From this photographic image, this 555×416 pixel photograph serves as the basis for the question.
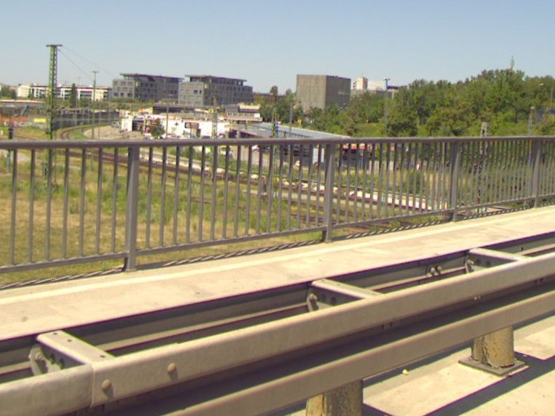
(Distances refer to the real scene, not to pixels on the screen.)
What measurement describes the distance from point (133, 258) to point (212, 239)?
9.16 metres

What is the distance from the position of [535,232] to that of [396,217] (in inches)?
67.2

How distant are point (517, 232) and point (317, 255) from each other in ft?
132

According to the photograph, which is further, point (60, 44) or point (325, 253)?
point (60, 44)

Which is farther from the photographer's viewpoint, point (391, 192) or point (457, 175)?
point (457, 175)

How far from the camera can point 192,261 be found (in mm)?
43700

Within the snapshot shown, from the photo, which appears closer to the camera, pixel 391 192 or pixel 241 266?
pixel 391 192

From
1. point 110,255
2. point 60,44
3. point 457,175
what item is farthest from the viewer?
point 60,44

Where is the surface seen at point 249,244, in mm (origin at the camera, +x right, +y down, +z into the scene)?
(-1999, 2355, 50627)

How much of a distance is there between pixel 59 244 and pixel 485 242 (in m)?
42.4

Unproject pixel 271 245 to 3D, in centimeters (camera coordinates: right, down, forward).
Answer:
(-47, 235, 5029)

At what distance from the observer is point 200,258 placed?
44854 millimetres

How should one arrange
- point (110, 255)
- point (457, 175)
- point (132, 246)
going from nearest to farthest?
point (457, 175), point (110, 255), point (132, 246)

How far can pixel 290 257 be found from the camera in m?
47.5

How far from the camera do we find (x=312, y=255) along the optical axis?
48.7m

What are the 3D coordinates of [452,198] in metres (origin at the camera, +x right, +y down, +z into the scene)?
(2.07, -0.13, 9.09)

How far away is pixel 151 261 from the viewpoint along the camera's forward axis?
4339 cm

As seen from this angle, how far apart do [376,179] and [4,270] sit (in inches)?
1405

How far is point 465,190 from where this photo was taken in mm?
9305

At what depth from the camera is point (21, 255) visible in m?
43.3

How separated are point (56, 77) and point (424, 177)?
6492cm

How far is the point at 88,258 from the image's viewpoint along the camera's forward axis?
43.8 metres

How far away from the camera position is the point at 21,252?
43.8m
